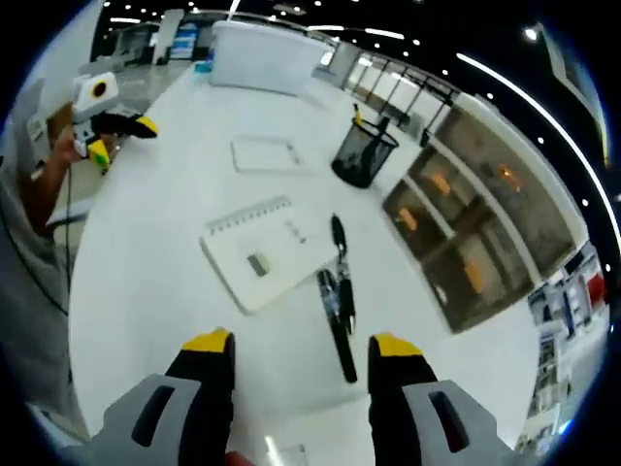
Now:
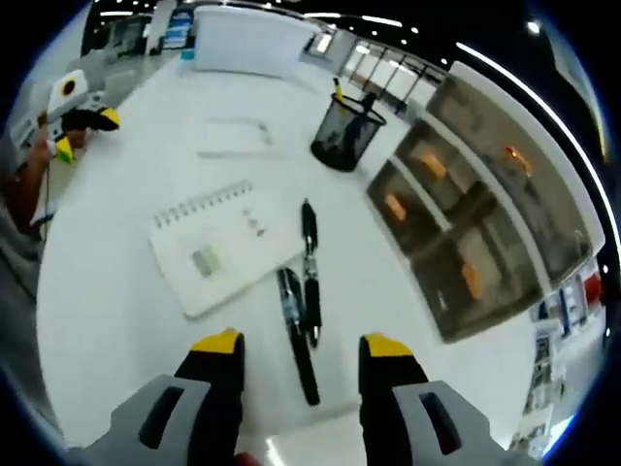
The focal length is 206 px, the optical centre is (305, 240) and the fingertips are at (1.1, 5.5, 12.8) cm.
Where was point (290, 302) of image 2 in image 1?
[331, 297]
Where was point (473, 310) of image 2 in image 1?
[477, 303]
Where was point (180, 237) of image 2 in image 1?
[235, 242]
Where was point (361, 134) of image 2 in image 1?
[376, 155]
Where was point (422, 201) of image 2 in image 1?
[430, 213]
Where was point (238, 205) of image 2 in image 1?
[281, 217]
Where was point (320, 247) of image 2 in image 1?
[350, 252]
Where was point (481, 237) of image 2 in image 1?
[481, 242]
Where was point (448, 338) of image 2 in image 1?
[456, 329]
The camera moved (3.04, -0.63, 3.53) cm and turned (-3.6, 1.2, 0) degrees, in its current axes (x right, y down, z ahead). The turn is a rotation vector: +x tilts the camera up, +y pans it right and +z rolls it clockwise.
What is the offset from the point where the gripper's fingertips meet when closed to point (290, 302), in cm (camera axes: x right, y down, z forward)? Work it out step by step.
Same point in image 1: (331, 297)
Lens distortion: small
Corrected for the turn = (331, 297) rotated by (3.6, -1.2, 0) degrees = (326, 283)
Disparity in x = 326 - 290 = 36 px
Pixels from centre = 326 - 305 = 21 px
Depth = (focal length * move right - pixels from centre * move ahead) / disparity = (206 * 3.04 - 21 * 3.53) / 36 = (626.24 - 74.13) / 36 = 552.11 / 36 = 15.3 cm
Right of the camera: about -1.1 cm
Down from the camera: about 4.8 cm
From the fingertips = (right, down, depth) - fingertips = (-1.1, 4.8, 15.3) - (1.1, 5.5, 12.8) = (-2.2, -0.7, 2.5) cm
Between the fingers? no
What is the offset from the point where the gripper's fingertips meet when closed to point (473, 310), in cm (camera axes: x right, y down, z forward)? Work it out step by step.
Same point in image 1: (477, 303)
Lens distortion: too large to triangulate
Estimated depth: about 14.8 cm
Right of the camera: about 17.2 cm
Down from the camera: about 7.1 cm
From the fingertips = (right, down, depth) - fingertips = (17.2, 7.1, 14.8) - (1.1, 5.5, 12.8) = (16.1, 1.6, 2.0) cm
Between the fingers? no
